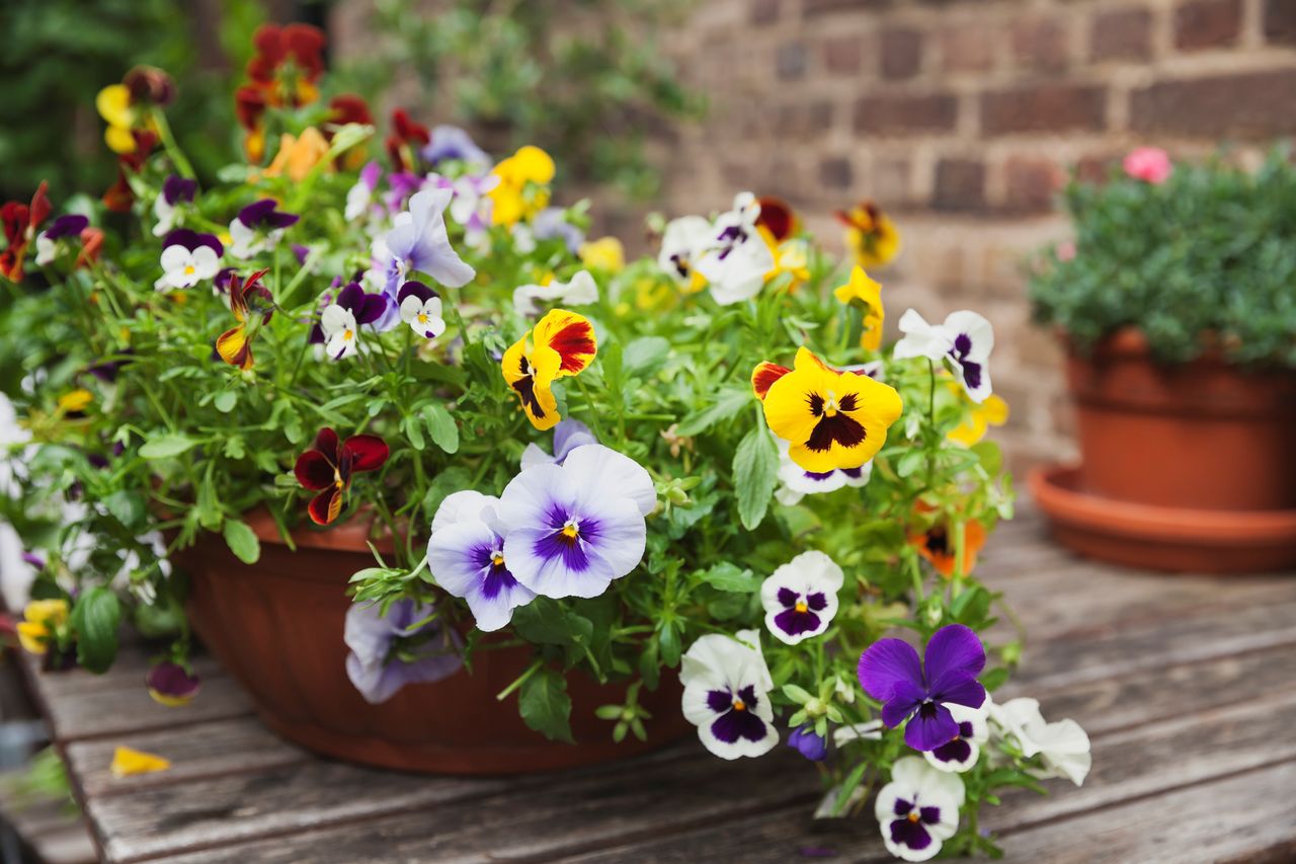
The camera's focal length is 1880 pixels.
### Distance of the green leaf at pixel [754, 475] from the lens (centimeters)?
About 72.4 cm

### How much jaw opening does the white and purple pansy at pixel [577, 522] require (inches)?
About 2.4 in

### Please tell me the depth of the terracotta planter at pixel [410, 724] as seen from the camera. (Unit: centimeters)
About 79.9 cm

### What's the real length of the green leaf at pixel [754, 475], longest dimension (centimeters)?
About 4.1 cm

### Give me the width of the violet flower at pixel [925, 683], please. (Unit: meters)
About 0.041 m

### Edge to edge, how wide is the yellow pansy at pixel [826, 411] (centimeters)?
About 5.3 cm

